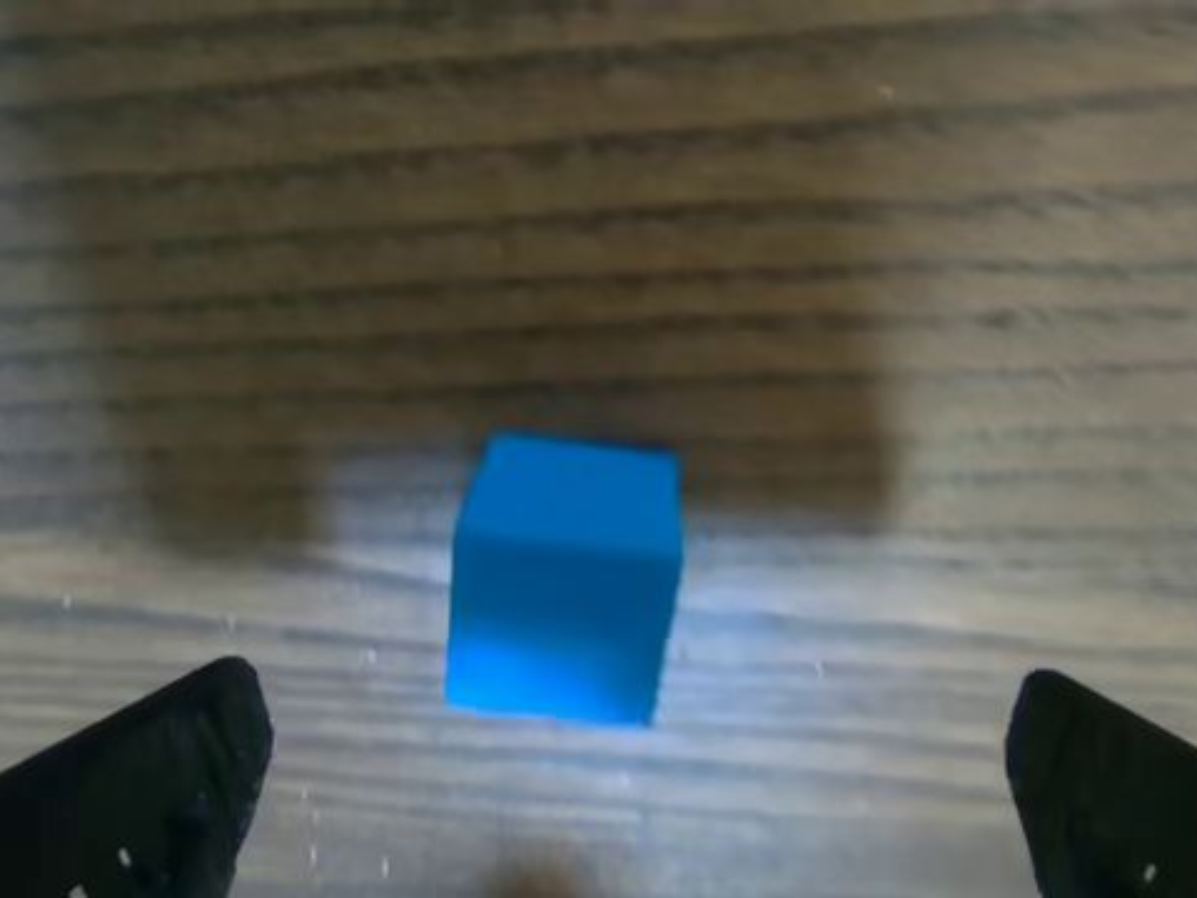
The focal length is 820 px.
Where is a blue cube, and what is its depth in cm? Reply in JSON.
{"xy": [567, 545], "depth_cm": 9.3}
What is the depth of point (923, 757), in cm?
13.9
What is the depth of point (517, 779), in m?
0.14
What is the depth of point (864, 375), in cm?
11.1
